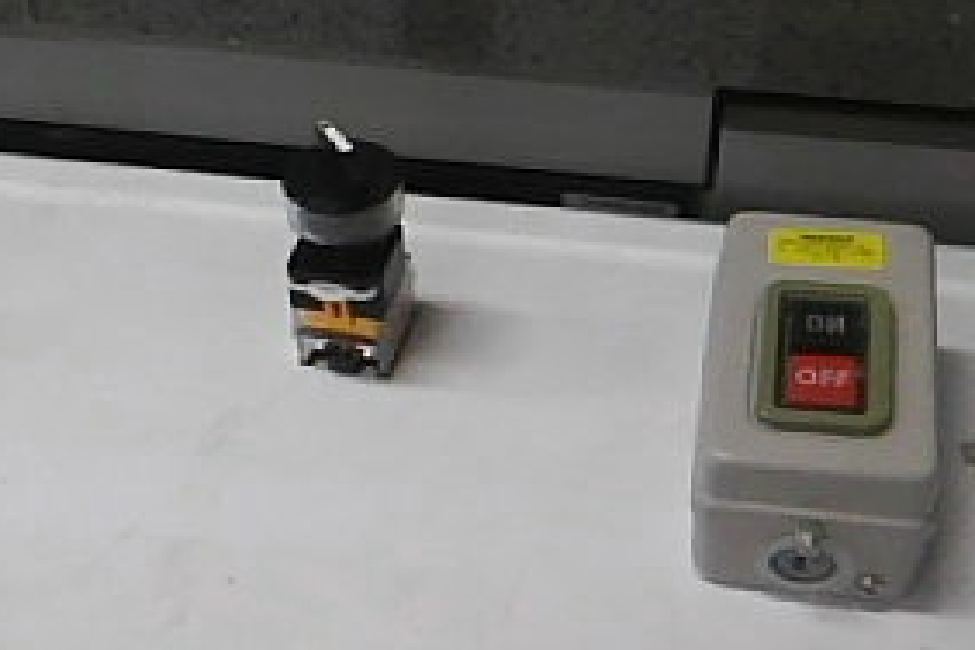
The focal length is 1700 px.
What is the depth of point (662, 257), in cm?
54.5
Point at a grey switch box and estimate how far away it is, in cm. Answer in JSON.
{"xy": [817, 482], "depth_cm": 41.2}
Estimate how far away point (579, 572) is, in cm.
45.4
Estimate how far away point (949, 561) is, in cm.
45.1
